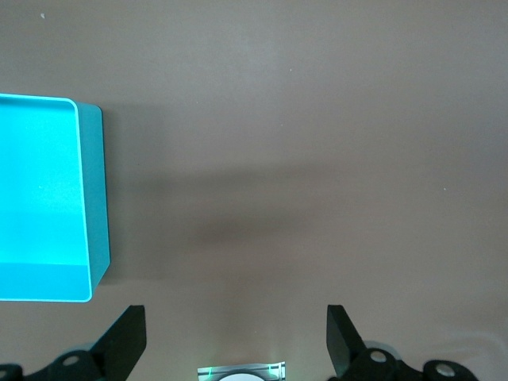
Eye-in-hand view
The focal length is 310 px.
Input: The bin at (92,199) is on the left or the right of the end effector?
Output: Left.
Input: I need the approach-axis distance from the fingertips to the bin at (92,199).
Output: About 31.9 cm.
